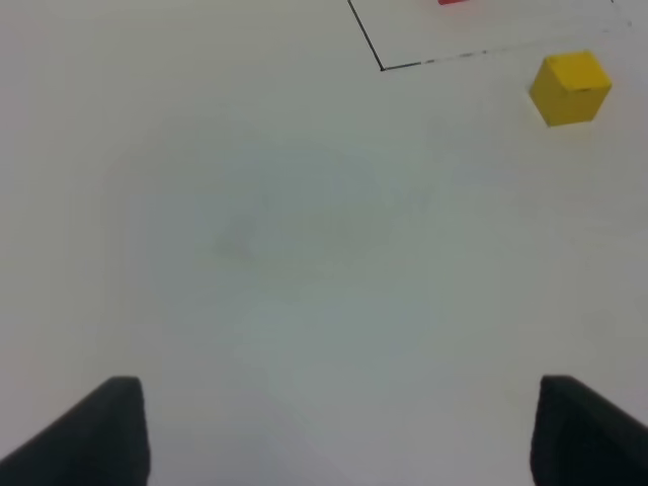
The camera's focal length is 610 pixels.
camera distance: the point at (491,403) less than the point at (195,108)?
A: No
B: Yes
B: Yes
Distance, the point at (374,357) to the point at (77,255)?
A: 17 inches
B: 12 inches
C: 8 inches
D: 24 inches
C: 8 inches
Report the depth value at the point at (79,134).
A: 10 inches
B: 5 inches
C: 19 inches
C: 19 inches
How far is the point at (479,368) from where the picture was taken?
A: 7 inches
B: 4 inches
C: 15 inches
C: 15 inches
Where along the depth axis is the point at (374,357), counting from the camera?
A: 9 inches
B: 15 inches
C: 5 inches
B: 15 inches
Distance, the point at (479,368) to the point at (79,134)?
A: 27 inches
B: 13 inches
B: 13 inches
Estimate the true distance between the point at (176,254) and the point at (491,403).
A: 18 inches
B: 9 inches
B: 9 inches
